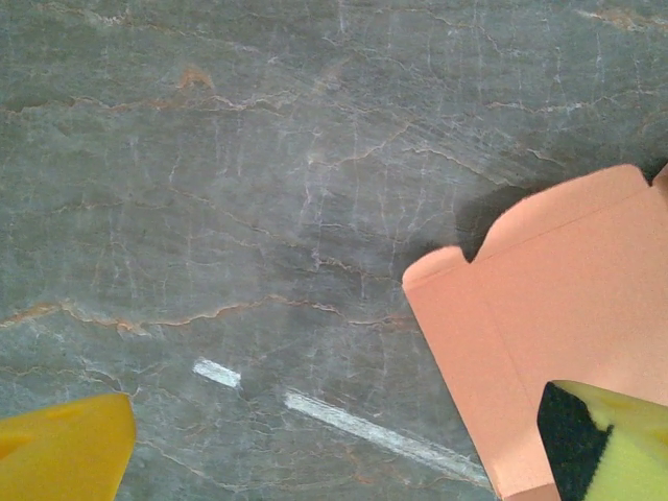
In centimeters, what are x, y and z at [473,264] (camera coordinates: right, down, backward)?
(8.3, 0.8, -23.6)

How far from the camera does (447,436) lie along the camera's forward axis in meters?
0.25

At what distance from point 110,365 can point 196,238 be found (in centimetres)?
9.5

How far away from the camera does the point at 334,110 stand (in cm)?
23.1

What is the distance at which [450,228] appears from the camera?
0.779 ft

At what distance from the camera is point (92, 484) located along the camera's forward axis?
0.264ft

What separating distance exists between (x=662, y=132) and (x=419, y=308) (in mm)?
171

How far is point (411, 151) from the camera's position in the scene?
0.23 metres

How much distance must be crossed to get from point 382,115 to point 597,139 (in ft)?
0.41

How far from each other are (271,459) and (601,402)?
0.717 feet

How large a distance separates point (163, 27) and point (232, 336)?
18.0 centimetres

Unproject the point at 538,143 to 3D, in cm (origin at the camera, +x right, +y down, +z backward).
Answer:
(11.9, -6.2, -23.3)

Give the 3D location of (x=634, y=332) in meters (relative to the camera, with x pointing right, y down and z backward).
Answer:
(0.176, 0.047, -0.235)

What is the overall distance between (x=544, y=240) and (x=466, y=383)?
0.10 meters

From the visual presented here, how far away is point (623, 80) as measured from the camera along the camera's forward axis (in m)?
0.23

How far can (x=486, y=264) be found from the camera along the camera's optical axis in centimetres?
23.6

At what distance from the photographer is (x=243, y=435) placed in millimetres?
250

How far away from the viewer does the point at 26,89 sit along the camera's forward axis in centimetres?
23.0
